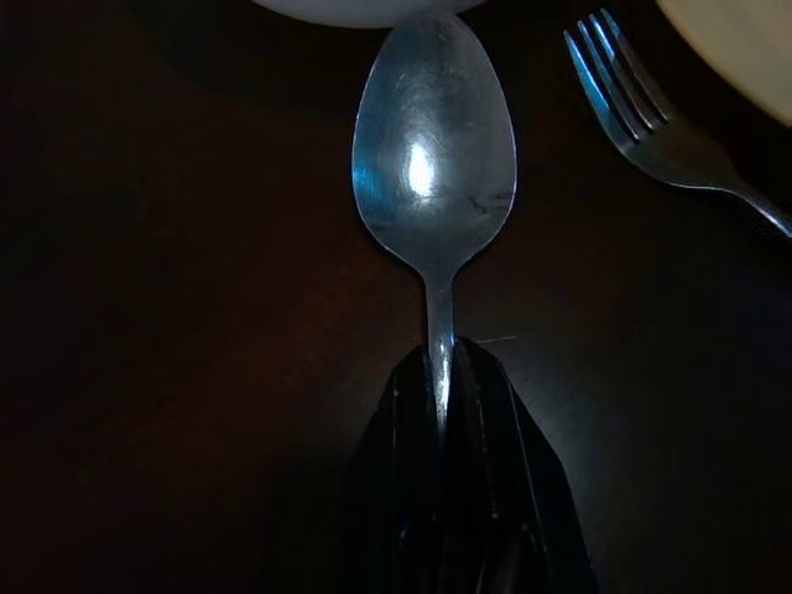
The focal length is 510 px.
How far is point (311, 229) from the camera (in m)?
0.123
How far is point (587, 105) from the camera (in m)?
0.131
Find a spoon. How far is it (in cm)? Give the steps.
Position in the image: (433, 149)
Endpoints: (365, 225), (503, 225)
Size in the image = 503 - 365 = 138 px
True size ~ 3.1 cm
Distance from the camera = focal length * true size / size in the image = 510 * 3.1 / 138 = 11.5 cm
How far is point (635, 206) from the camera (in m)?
0.122
